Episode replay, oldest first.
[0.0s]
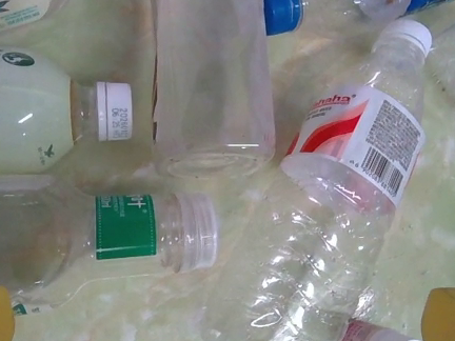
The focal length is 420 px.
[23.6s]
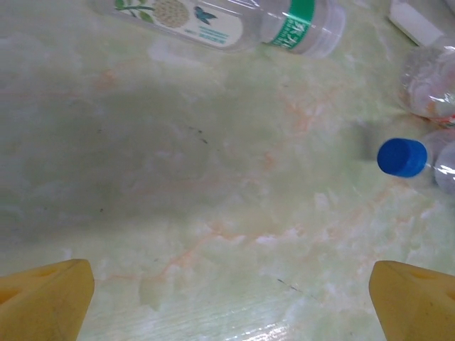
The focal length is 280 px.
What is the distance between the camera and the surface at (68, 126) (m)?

Estimated at 0.162 m.

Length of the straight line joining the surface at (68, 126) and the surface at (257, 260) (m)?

Roughly 0.147 m.

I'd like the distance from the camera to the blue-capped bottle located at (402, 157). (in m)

Looks like 0.208 m.

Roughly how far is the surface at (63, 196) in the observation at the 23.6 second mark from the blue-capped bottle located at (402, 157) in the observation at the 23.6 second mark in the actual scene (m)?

It's about 0.231 m.

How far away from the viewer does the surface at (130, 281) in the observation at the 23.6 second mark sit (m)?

0.162 m from the camera.

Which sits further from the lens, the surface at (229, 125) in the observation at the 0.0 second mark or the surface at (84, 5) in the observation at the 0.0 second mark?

The surface at (84, 5) in the observation at the 0.0 second mark is more distant.

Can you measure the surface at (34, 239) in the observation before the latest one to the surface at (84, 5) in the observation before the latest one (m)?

Approximately 0.145 m.

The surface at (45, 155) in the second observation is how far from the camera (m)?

Close to 0.155 m.

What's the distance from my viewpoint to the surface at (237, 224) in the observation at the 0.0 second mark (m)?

Its depth is about 0.254 m.

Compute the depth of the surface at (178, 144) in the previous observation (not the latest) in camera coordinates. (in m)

It's roughly 0.192 m from the lens.

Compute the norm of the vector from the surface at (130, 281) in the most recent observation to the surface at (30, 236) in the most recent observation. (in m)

It comes to 0.059 m.

